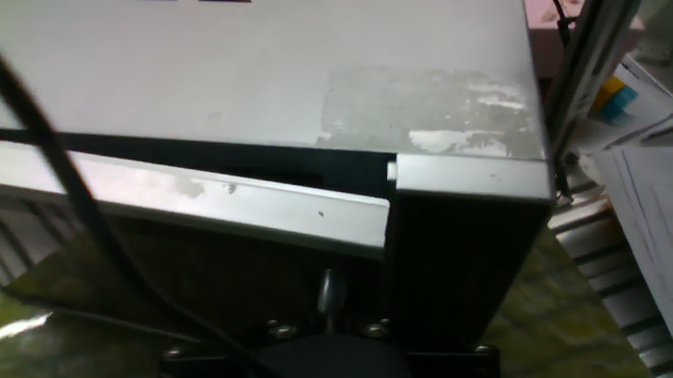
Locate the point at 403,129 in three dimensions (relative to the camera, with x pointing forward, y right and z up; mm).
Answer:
(261, 35, 30)

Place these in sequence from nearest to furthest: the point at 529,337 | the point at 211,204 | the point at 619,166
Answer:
the point at 211,204 → the point at 529,337 → the point at 619,166

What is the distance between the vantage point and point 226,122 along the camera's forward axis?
270mm

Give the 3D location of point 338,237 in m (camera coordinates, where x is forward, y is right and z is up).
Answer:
(0.219, -0.001, -0.025)

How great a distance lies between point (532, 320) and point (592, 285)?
0.077m

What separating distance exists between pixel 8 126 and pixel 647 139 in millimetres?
640

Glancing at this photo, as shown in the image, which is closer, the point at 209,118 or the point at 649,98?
the point at 209,118

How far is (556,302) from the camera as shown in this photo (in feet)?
1.546

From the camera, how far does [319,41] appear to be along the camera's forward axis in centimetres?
31.0

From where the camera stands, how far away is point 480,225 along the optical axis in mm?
252

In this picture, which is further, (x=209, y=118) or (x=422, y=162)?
(x=209, y=118)

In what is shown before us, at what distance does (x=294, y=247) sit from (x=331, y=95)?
0.098 metres

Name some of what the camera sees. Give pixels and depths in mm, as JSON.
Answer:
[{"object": "box", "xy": [272, 72], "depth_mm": 293}, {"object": "door", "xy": [200, 200], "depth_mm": 232}]

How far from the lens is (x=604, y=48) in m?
0.401

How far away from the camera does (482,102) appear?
0.270 m

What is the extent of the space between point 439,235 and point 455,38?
13.0 cm

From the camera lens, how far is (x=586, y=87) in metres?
0.432

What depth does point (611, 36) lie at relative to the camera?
1.286 ft
